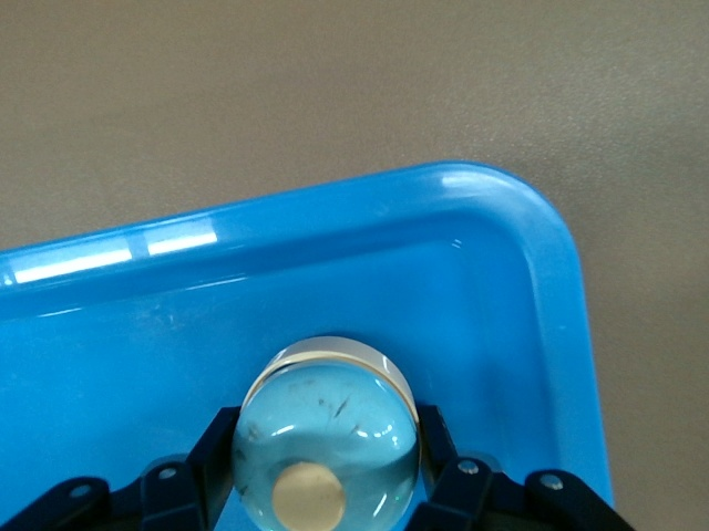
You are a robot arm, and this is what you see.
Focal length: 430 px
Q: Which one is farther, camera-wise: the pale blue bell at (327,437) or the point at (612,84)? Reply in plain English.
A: Of the pale blue bell at (327,437) and the point at (612,84), the one farther from the camera is the point at (612,84).
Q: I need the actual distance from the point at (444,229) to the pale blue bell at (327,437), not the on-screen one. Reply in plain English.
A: distance from the point at (444,229) to the pale blue bell at (327,437) is roughly 2.7in
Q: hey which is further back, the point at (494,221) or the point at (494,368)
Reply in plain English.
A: Of the point at (494,221) and the point at (494,368), the one with the larger depth is the point at (494,368).
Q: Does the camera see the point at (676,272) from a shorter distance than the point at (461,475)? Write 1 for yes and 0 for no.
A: 0
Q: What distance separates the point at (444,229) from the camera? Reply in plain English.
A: The estimated depth of the point at (444,229) from the camera is 5.1in.
